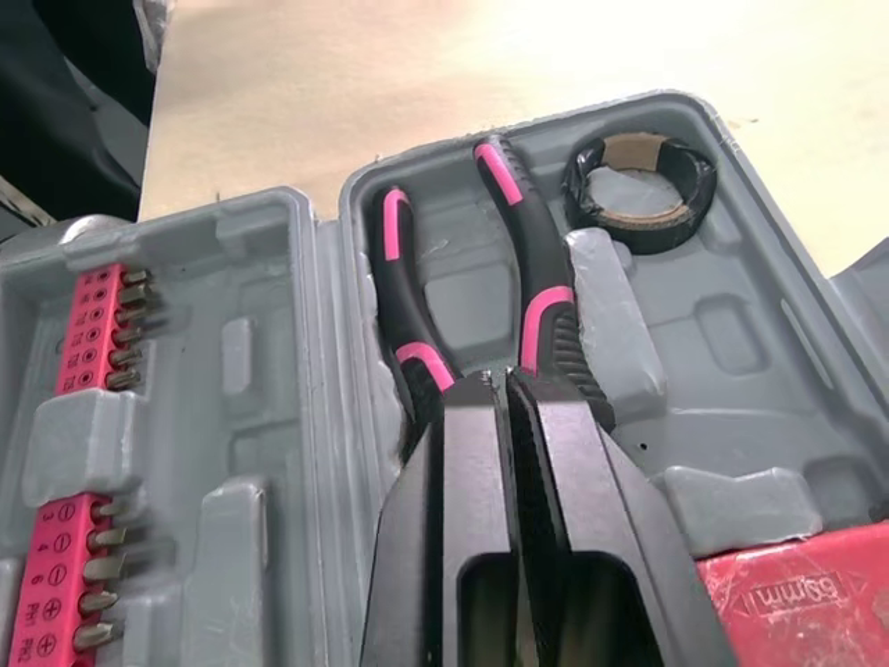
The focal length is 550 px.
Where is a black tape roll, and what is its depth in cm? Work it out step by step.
Pixel: (643, 152)
Edges: (572, 160), (702, 216)
Apparent span = √((702 − 572)² + (216 − 160)²) = 142 px
Physical span ≈ 4.4 cm
Depth = focal length × physical span / apparent span = 550 × 4.4 / 142 = 17.0 cm
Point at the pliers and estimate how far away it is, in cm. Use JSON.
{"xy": [550, 350], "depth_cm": 13.3}
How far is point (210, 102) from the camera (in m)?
0.26
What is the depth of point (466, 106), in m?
0.23
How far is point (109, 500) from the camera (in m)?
0.15
